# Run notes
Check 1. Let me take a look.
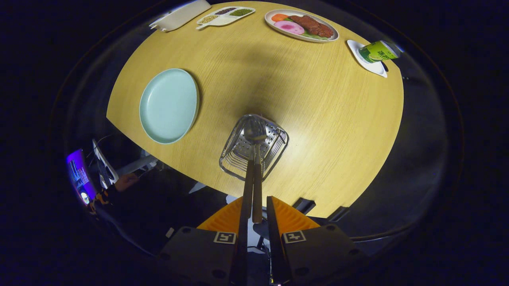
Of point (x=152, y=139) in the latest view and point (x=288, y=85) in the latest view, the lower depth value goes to point (x=288, y=85) in the latest view.
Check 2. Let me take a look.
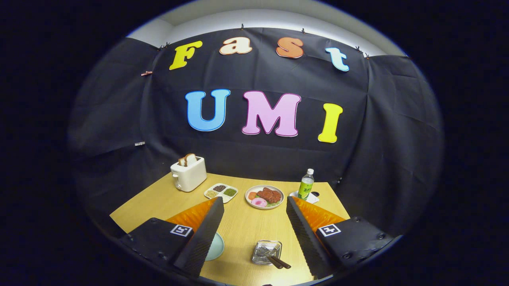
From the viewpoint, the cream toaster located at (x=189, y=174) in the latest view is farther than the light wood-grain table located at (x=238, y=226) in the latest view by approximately 0.19 m.
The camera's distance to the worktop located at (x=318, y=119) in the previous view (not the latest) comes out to 0.25 m.
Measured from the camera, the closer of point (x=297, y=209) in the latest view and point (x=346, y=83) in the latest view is point (x=297, y=209) in the latest view.
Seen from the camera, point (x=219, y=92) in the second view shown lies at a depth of 0.71 m.
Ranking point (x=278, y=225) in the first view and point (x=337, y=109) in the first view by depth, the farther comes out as point (x=337, y=109) in the first view.
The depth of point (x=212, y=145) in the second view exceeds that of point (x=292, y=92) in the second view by 0.16 m.
